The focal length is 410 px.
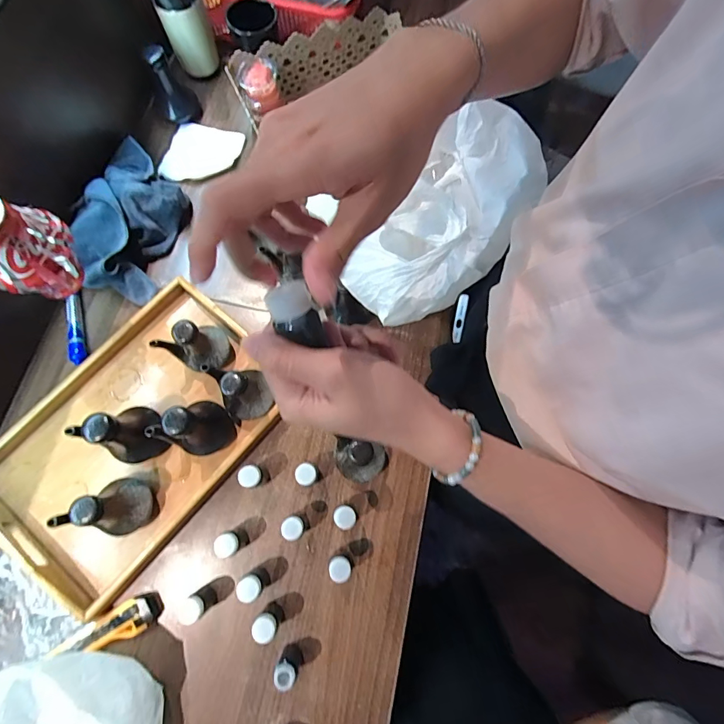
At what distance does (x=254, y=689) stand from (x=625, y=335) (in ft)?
1.827

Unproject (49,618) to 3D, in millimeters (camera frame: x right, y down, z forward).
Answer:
(-376, 309, 491)

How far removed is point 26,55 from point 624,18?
2.189ft

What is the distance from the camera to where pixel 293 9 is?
64.3 cm

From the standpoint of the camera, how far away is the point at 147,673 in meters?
0.464

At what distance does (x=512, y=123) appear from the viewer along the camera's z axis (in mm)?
498

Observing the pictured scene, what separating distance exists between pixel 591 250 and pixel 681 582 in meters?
0.229

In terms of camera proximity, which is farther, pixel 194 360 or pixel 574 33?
pixel 194 360

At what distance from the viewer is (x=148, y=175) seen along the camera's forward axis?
1.969ft

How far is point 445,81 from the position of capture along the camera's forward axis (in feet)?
0.712

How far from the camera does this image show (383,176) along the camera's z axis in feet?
0.656

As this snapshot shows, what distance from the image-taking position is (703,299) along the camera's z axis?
190mm

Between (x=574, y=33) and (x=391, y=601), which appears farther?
(x=391, y=601)

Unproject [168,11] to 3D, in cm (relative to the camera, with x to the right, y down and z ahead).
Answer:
(-28.6, -52.0, 60.5)

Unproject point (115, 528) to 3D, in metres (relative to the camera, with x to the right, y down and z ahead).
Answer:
(-0.291, 0.196, 0.480)

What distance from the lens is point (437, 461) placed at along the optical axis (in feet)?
0.836

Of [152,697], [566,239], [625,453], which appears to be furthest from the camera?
[152,697]

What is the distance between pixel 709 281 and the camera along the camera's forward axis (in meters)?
0.187

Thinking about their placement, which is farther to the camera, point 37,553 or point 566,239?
point 37,553

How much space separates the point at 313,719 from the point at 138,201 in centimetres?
71.1

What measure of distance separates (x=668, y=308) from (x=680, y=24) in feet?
0.601

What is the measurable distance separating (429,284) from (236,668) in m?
0.522

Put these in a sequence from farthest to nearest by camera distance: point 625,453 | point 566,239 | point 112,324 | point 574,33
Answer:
point 112,324
point 574,33
point 566,239
point 625,453
